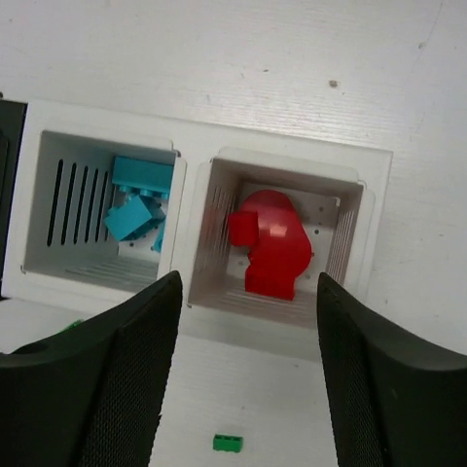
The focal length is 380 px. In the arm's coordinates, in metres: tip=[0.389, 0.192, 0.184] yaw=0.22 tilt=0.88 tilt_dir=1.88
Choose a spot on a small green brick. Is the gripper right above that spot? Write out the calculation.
Small green brick: pixel (228, 443)
Spot straight below the gripper: (273, 262)
Offset right in the image ≈ -0.043 m
Offset up in the image ≈ -0.159 m
Image right, in the arm's axes = (cos(yaw), sin(yaw)) = (cos(0.22), sin(0.22)) = (0.976, 0.218)
Image up, in the arm's axes = (-sin(yaw), cos(yaw)) = (-0.218, 0.976)
Move = offset right * image right + offset up * image up = -0.043 * (0.976, 0.218) + (-0.159) * (-0.218, 0.976) = (-0.007, -0.165) m
Goal = tip + move = (0.389, 0.192) + (-0.007, -0.165) = (0.382, 0.027) m
Distance to move = sqrt((-0.007)^2 + (-0.165)^2) = 0.165 m
Lined up (within 0.02 m)? 0.165 >= 0.02, so no
